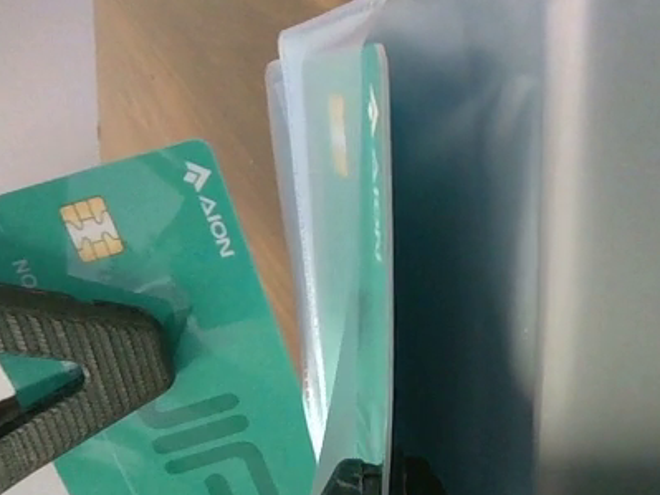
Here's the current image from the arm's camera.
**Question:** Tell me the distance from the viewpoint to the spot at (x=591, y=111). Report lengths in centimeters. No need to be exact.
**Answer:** Looks like 7 centimeters.

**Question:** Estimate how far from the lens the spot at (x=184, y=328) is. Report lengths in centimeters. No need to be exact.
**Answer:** It's 13 centimeters away.

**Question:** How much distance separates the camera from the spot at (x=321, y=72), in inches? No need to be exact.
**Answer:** Approximately 4 inches.

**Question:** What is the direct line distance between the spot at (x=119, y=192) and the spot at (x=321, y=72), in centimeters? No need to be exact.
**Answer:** roughly 4 centimeters

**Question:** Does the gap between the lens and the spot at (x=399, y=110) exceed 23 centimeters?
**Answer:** no

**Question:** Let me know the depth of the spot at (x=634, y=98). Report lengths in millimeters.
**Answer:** Close to 65 millimeters.

